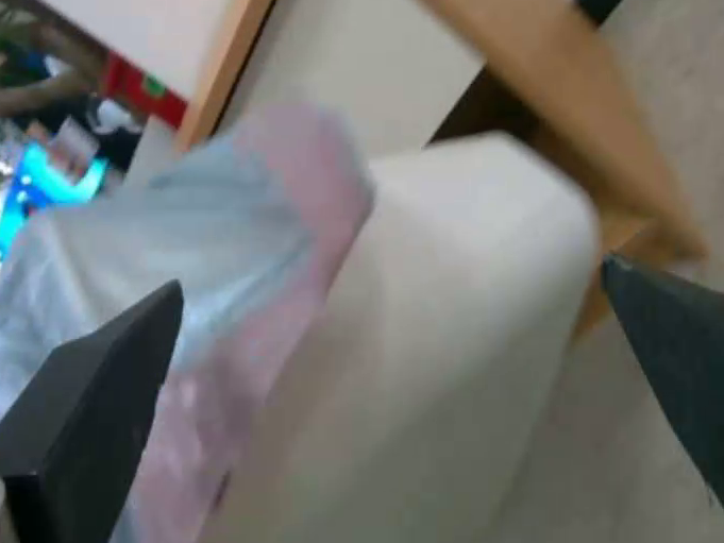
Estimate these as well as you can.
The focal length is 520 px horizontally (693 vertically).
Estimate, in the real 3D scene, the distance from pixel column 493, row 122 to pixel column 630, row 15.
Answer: 0.212 m
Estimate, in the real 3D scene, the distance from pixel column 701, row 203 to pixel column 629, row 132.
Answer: 0.089 m
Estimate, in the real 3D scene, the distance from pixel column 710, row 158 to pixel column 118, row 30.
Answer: 0.768 m
